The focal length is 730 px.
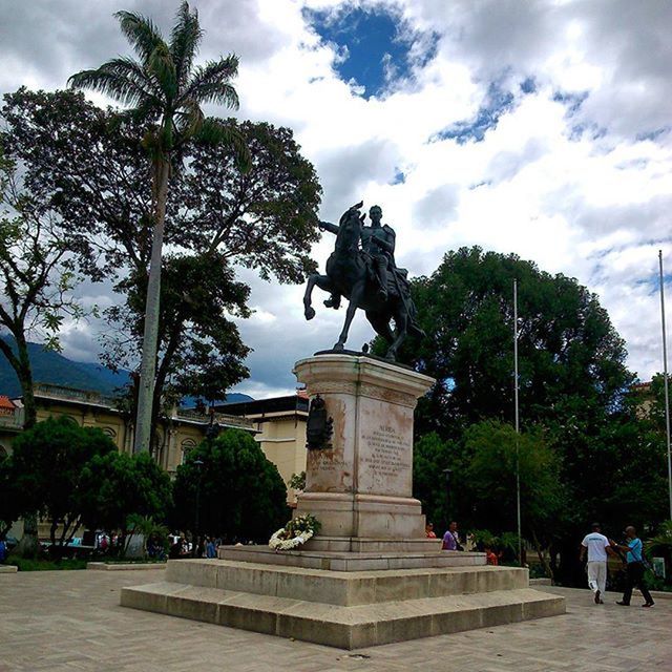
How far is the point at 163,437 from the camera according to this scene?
1807 inches

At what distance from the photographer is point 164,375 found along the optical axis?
27.3 meters

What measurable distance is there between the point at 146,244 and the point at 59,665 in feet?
72.3

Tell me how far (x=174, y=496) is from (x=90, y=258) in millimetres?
11034

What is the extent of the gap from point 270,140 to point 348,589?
22.8 m

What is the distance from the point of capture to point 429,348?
31516 millimetres

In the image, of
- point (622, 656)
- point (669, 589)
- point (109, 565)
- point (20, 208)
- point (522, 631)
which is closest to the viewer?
point (622, 656)

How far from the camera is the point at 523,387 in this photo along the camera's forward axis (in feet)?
101

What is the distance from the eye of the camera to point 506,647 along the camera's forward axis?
833cm

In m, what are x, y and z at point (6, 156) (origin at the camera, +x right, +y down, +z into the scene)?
(-11.73, -6.38, 26.17)

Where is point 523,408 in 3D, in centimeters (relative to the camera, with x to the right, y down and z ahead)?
(786, 306, 3080)

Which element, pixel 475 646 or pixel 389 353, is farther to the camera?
pixel 389 353

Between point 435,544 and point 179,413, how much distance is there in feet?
122

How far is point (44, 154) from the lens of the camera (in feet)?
86.3

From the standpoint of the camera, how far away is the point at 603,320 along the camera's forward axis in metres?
32.2

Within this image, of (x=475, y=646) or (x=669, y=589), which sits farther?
(x=669, y=589)

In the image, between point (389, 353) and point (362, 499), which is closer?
point (362, 499)

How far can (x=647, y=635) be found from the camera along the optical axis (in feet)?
32.5

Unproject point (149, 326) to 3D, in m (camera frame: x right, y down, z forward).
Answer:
(-5.95, -0.32, 23.47)

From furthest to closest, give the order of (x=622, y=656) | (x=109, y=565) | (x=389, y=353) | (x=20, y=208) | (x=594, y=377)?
(x=594, y=377), (x=20, y=208), (x=109, y=565), (x=389, y=353), (x=622, y=656)

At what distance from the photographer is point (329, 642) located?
26.1 feet

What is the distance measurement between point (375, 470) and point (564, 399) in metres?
19.6

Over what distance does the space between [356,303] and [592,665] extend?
6574mm
